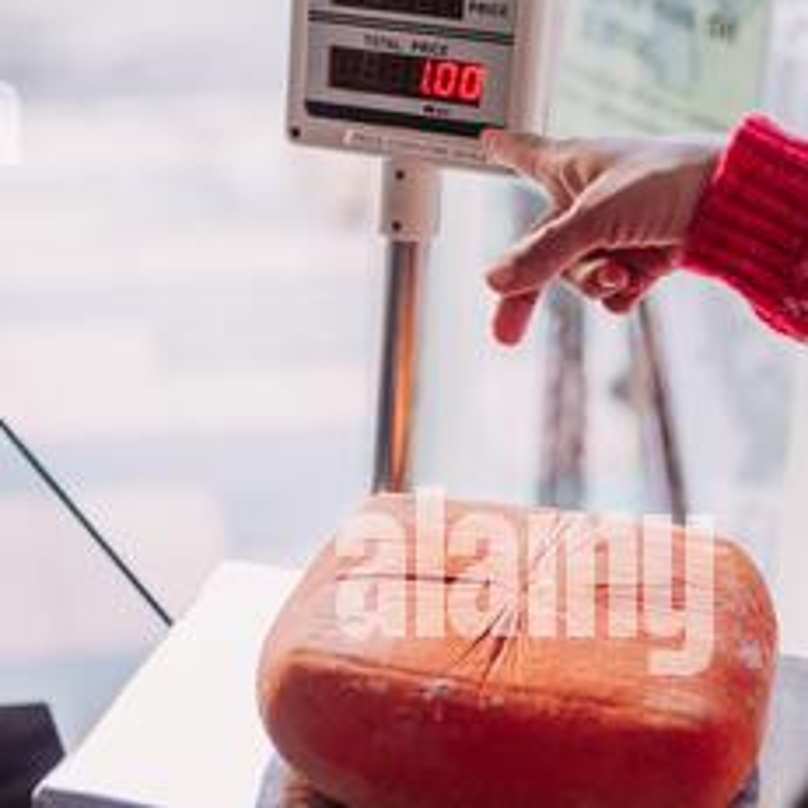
Camera distance of the metal scale pole? A rough figure will do.
roughly 1.5 m
Depth reading at the block of cheese? A rough figure will do.
roughly 1.2 m
